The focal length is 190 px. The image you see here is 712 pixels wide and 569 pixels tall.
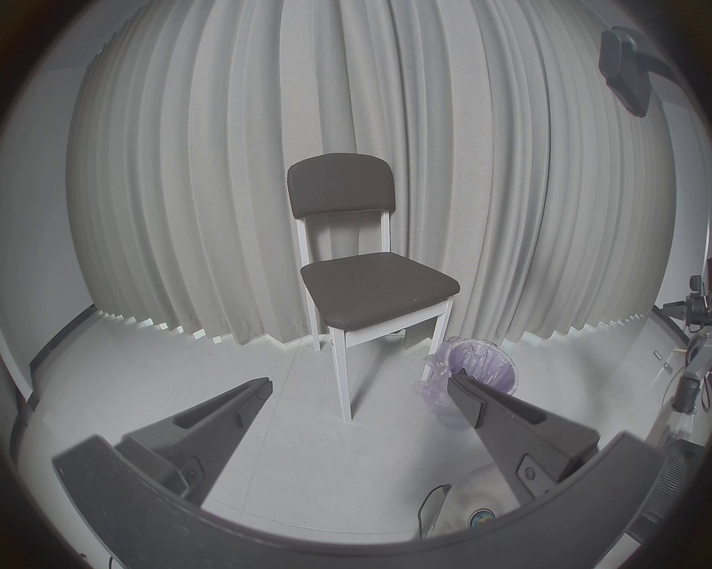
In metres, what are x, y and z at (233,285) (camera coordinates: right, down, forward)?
(-0.535, 0.000, 0.764)

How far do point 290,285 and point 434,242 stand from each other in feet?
1.910

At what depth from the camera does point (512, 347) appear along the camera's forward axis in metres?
0.792

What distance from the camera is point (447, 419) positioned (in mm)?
494

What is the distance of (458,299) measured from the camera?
728 millimetres

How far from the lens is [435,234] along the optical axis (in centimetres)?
62.9

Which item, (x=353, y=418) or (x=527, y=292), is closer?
(x=353, y=418)

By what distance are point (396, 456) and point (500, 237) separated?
82.2 cm

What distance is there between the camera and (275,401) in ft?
2.025

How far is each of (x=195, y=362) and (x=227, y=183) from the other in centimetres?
84.0

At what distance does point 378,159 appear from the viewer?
0.604 metres

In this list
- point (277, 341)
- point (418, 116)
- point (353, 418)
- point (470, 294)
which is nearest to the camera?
point (418, 116)

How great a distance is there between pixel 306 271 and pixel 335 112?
1.876 ft

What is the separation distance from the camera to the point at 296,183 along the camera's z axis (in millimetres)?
540

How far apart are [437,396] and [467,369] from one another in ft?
0.634

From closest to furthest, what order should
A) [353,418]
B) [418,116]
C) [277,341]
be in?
[418,116]
[353,418]
[277,341]

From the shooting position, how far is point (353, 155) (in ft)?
1.876

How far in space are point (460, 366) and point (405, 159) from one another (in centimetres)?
71.2

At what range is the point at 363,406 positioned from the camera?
0.609m

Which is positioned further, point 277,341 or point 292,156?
point 277,341

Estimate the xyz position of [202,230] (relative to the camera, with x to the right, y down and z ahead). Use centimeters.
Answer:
(-60.0, -21.7, 61.6)

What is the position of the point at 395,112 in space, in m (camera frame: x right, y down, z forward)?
(0.136, -0.576, 0.496)

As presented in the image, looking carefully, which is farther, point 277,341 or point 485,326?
point 277,341
